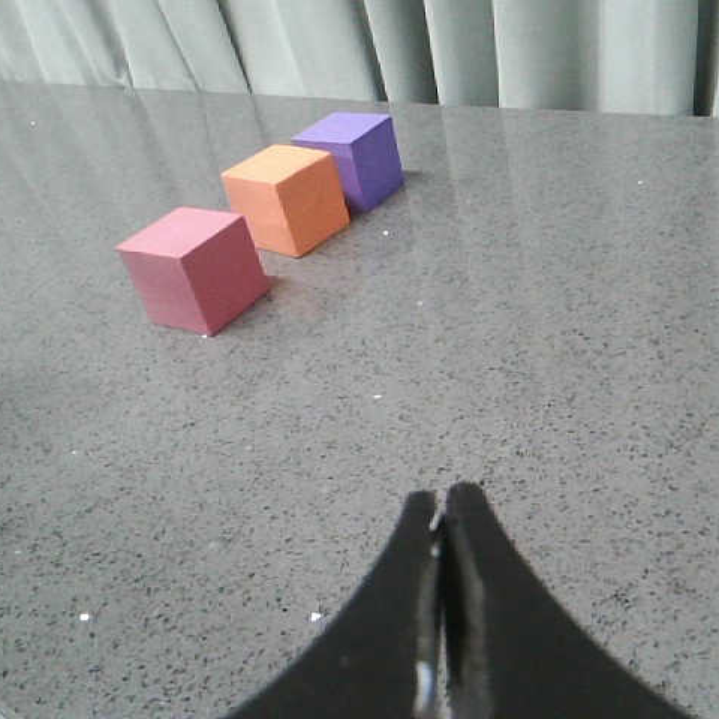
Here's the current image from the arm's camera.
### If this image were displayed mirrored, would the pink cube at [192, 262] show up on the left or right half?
right

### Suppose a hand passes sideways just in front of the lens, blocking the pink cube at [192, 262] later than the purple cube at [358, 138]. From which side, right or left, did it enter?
right

